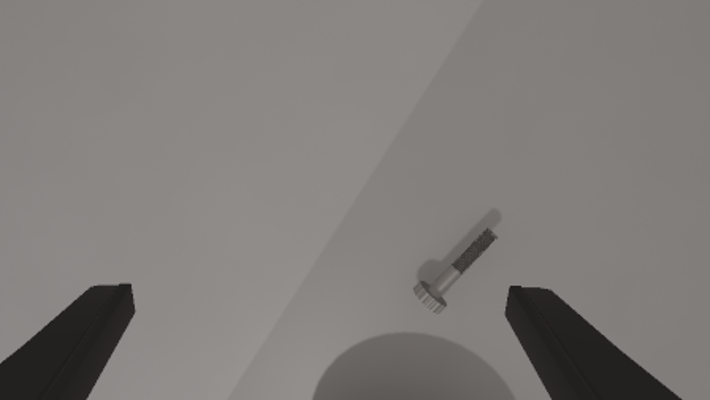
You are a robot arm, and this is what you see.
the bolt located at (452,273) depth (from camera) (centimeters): 20.3
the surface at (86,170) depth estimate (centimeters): 22.3
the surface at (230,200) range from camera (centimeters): 21.8
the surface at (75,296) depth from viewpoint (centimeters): 23.6
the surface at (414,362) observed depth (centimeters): 22.2
